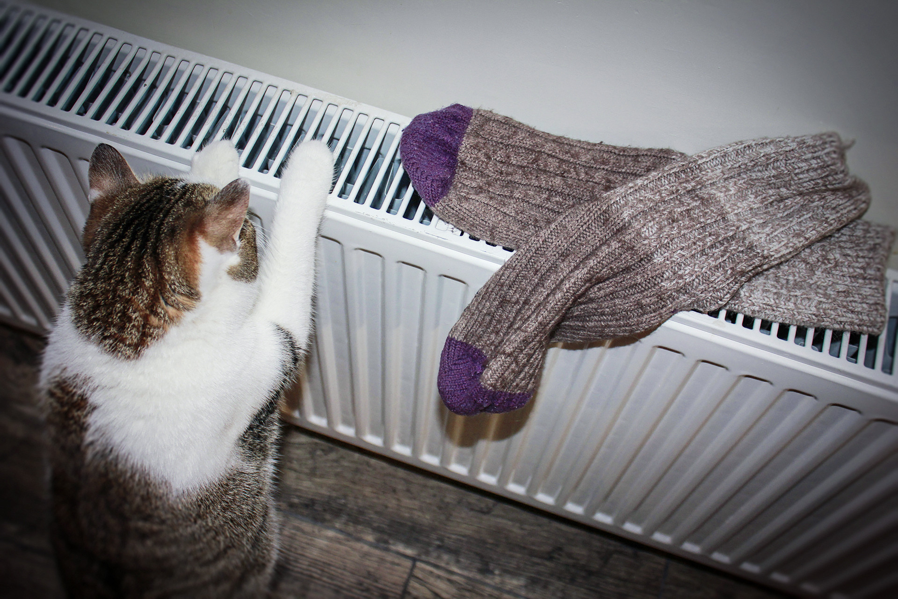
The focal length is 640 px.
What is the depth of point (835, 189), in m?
0.545
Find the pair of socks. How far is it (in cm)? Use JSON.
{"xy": [638, 242], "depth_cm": 51.5}
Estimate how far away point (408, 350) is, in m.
0.699
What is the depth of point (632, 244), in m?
0.516
